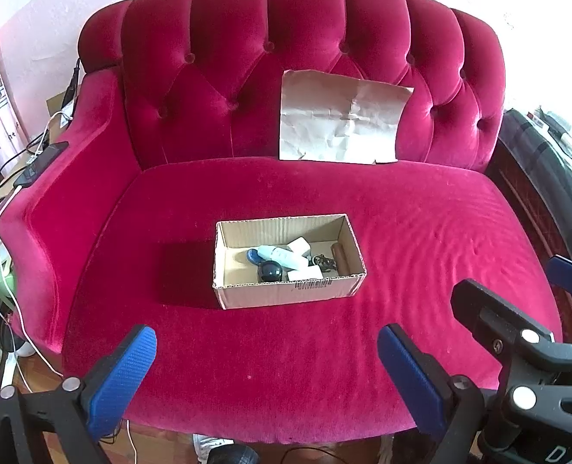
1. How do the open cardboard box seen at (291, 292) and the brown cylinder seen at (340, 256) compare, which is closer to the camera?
The open cardboard box.
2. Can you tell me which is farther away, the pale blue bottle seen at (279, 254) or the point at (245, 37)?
The point at (245, 37).
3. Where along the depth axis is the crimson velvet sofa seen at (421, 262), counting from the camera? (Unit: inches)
18.1 in.
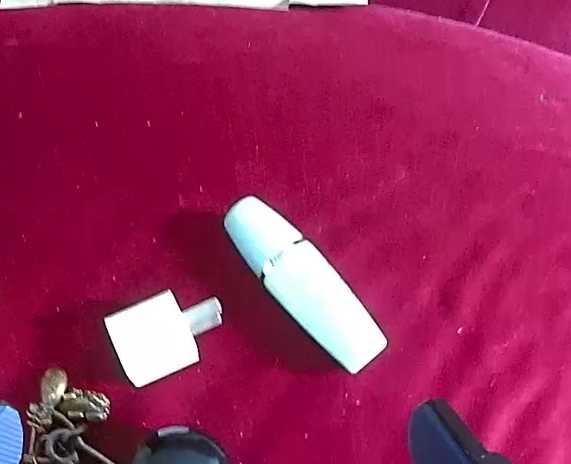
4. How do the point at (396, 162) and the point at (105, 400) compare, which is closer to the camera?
The point at (105, 400).
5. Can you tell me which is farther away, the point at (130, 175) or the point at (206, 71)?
The point at (206, 71).
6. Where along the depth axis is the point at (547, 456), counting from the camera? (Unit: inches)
7.5 in.
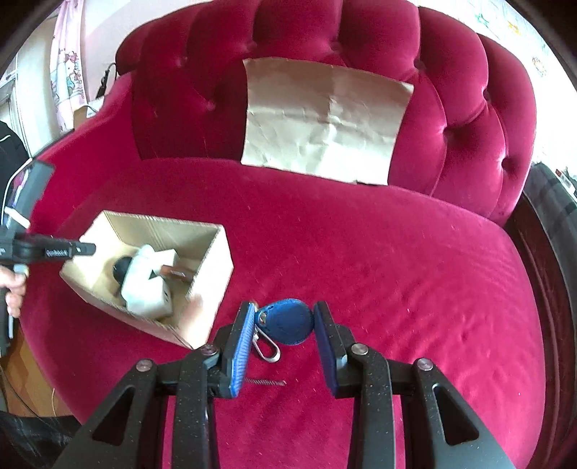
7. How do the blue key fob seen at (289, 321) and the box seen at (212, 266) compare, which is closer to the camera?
The blue key fob.
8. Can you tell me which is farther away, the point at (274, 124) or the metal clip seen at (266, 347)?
The point at (274, 124).
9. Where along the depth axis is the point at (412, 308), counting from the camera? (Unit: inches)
9.4 in.
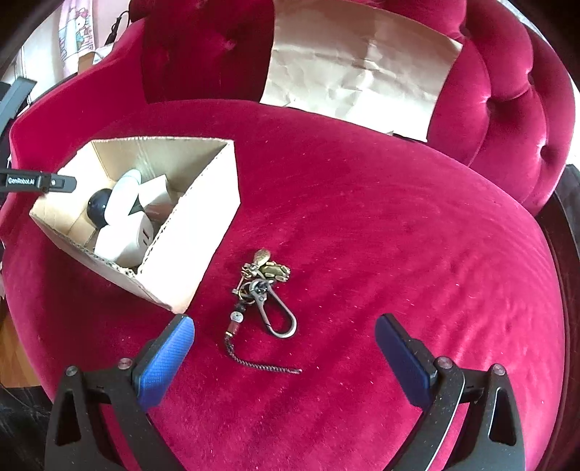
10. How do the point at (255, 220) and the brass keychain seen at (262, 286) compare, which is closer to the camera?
The brass keychain seen at (262, 286).
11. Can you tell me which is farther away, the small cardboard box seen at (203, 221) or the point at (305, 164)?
The point at (305, 164).
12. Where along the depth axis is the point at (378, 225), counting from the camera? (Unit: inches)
7.9 in.
